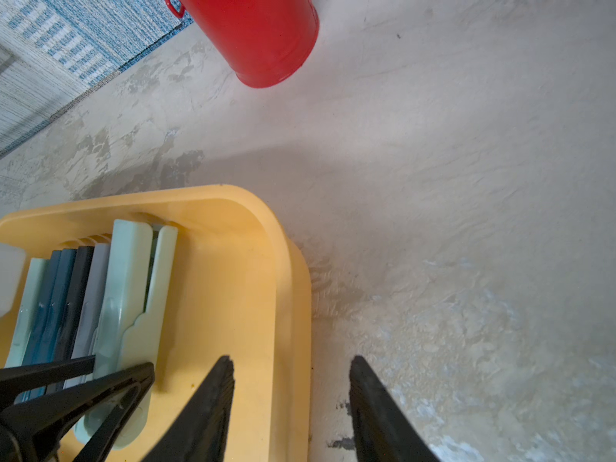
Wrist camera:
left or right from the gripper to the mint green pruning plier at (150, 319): Left.
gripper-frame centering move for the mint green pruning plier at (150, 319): Left 0.109 meters, down 0.058 meters.
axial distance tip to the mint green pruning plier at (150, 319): 0.085 meters.
